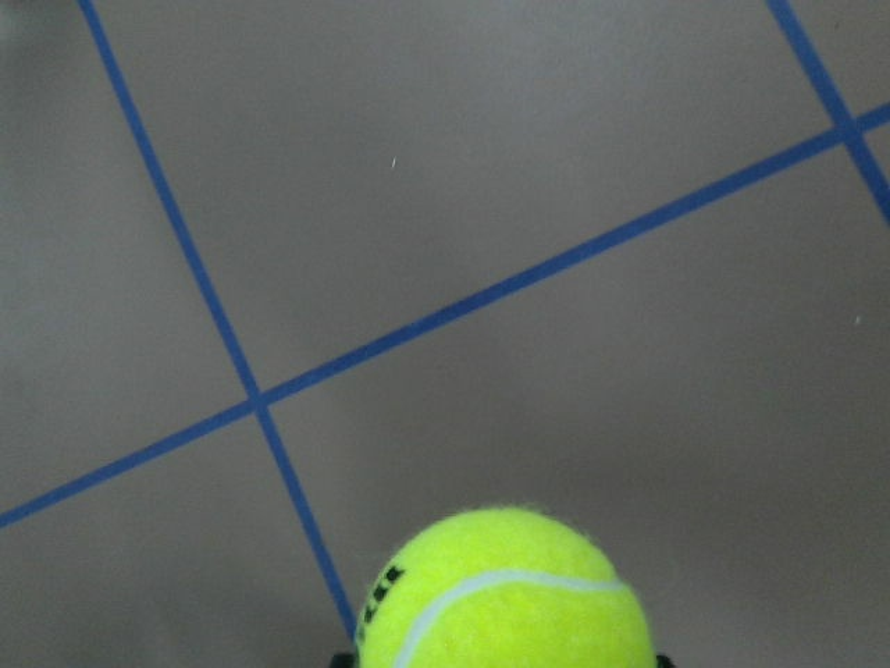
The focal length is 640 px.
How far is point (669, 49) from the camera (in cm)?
37.4
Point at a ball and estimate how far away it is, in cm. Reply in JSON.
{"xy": [495, 587], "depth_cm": 13.7}
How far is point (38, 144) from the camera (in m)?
0.48
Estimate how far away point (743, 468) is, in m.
0.36
